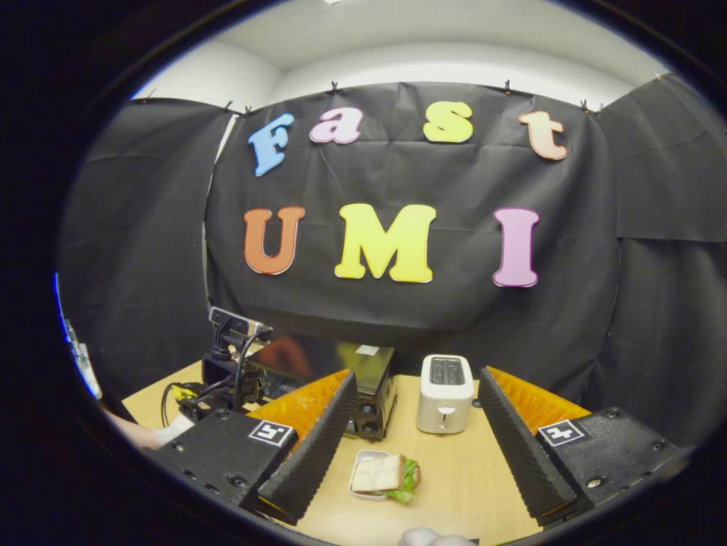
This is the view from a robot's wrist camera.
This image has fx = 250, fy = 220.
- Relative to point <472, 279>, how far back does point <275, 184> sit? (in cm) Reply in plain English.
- Just about 18.7 cm.
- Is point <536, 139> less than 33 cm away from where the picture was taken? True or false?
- false
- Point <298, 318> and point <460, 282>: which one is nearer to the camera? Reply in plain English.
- Should be point <460, 282>.
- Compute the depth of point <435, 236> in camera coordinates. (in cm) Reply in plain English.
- Around 76.8 cm.
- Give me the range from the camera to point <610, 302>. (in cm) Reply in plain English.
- 53.5 cm from the camera.
